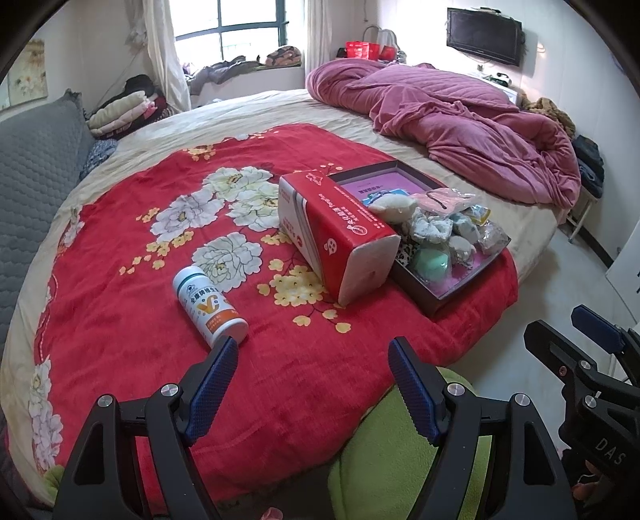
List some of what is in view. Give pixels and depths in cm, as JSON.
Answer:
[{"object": "red floral blanket", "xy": [120, 312], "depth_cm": 27.1}, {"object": "green fleece-clad leg", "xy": [396, 452], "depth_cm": 17.3}]

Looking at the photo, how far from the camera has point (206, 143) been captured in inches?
28.21

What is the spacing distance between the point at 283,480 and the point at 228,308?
0.200 meters

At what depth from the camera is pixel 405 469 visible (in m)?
0.159

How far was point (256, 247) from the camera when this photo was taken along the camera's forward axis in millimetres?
349

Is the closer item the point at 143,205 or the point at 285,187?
the point at 285,187

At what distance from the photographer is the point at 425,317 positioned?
26.8cm

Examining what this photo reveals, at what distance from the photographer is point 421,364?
0.090m

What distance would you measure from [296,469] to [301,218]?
0.942ft

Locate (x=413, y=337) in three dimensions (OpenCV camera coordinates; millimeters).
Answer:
(105, 67, 245)

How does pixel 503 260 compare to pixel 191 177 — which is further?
pixel 191 177

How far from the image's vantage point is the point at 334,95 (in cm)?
90.9

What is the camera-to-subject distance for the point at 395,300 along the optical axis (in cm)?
28.7

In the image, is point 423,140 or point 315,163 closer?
point 315,163

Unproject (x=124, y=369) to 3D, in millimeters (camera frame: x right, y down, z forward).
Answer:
(-235, 117, 219)

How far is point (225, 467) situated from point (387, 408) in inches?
6.66

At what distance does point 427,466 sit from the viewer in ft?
0.505

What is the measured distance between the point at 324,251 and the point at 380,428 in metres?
0.194
